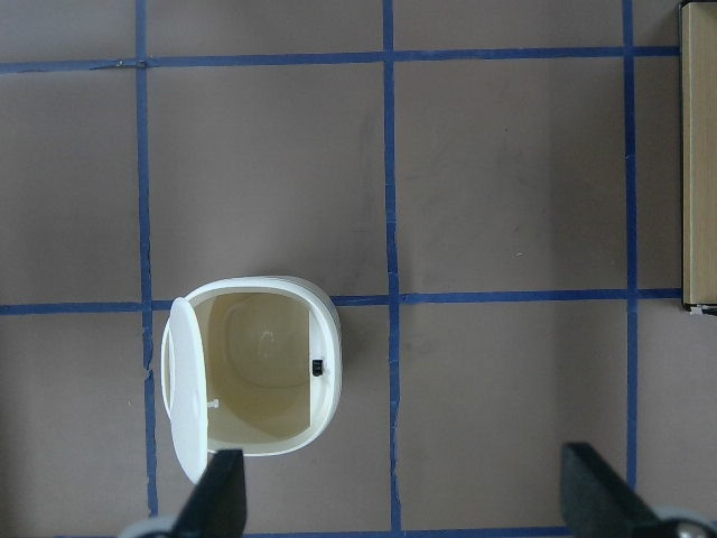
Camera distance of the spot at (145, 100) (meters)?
roughly 0.492 meters

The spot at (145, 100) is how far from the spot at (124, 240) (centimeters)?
roughly 13.4 centimeters

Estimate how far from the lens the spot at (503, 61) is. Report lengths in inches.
roughly 19.3 inches

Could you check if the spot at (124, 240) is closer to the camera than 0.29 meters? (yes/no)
no

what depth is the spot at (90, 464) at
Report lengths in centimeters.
roughly 51.4 centimeters

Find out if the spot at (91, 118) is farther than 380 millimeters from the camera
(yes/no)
yes

